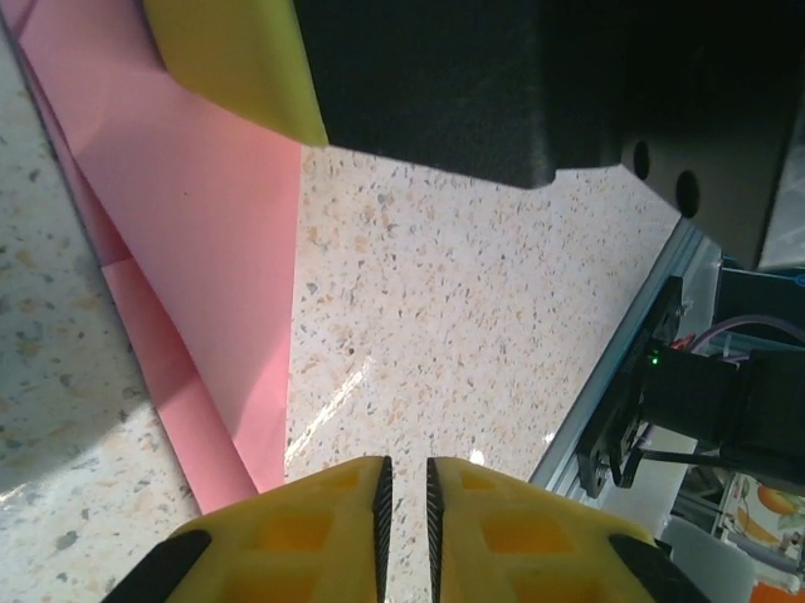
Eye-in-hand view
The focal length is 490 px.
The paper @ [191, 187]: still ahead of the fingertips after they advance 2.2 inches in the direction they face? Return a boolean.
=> False
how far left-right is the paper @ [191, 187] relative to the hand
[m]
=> Left: 0.044 meters
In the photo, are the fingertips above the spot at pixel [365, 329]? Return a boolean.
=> False
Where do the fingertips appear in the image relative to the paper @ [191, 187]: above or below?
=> Below
